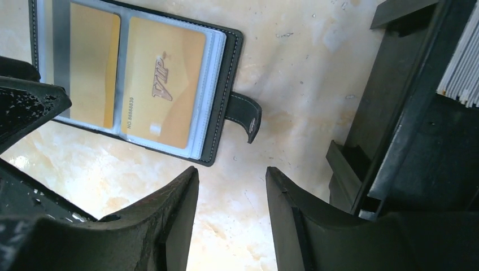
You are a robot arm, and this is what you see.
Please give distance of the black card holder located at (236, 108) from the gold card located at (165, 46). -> about 6.6cm
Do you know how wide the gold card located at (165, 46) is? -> about 5.4cm
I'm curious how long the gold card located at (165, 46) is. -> about 8.5cm
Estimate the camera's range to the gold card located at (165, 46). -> about 16.7cm
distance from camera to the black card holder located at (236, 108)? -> about 18.2cm
